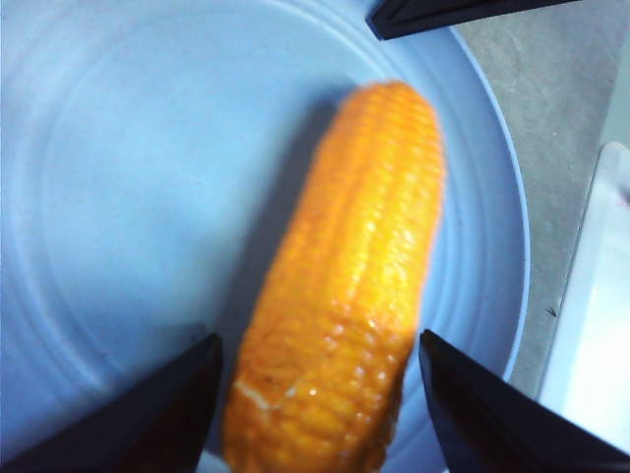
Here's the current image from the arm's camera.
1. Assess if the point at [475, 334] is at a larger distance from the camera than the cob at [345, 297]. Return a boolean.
True
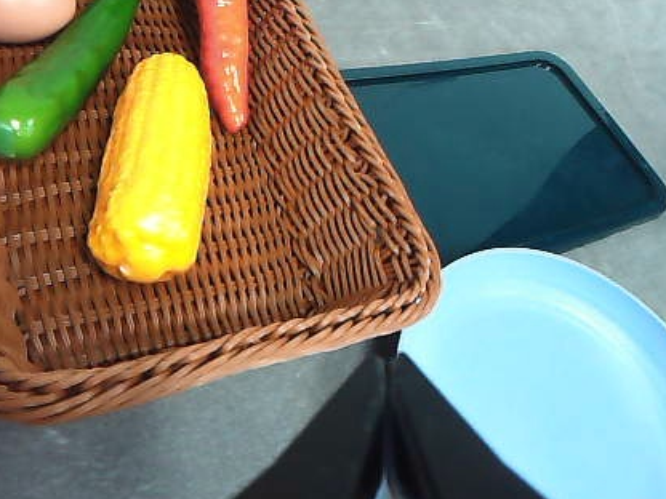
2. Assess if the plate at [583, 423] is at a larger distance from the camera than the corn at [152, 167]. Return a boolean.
True
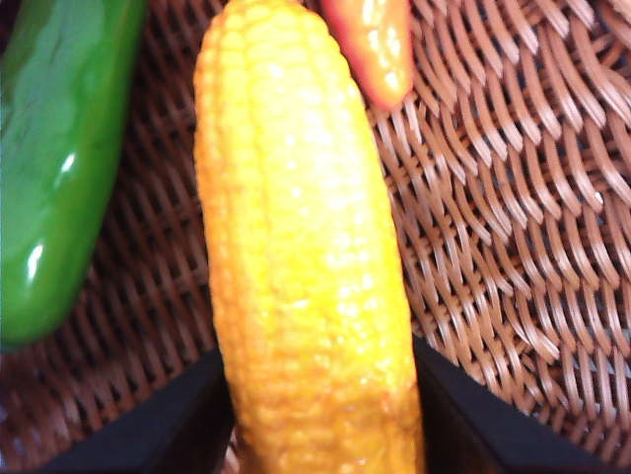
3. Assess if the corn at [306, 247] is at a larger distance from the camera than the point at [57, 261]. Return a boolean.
False
